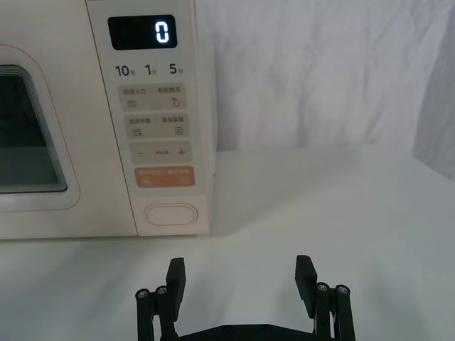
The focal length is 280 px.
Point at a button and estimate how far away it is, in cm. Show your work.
Pixel: (166, 214)
Edge pixels: (145, 215), (197, 214)
Apparent span = √((197 − 145)² + (215 − 214)²) = 52 px
Real span ≈ 5.6 cm
Distance from the camera = focal length × real span / apparent span = 280 × 5.6 / 52 = 30.2 cm
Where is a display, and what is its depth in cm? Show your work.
Pixel: (144, 32)
Edge pixels: (110, 33), (176, 31)
Apparent span = √((176 − 110)² + (33 − 31)²) = 66 px
Real span ≈ 5.2 cm
Distance from the camera = focal length × real span / apparent span = 280 × 5.2 / 66 = 22.1 cm
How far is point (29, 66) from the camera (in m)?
0.231
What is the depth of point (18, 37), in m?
0.220
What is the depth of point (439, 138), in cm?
63.1
